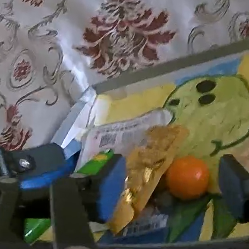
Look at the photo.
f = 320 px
<question>Is the patterned cloth seen at 125,9 more distant from the camera than 40 cm?</question>
<answer>Yes.</answer>
<question>What is the distance between the camera and the small round fruit seen at 187,177 in centimeters?</question>
<answer>Approximately 23.6 cm.</answer>
<question>So how much further back is the spot at 1,8 than the spot at 71,145, then in centimeters?</question>
<answer>Just about 38.3 cm.</answer>
<question>Estimate the distance from the camera to the spot at 11,5. (Unit: centimeters)</question>
<answer>Approximately 70.0 cm.</answer>
<question>The spot at 150,108 — depth in centimeters?</question>
<answer>Somewhere near 38.8 cm.</answer>
<question>Which sits closer to the camera, the spot at 203,74 or the spot at 179,239, in this frame?</question>
<answer>It looks like the spot at 179,239 is nearer.</answer>
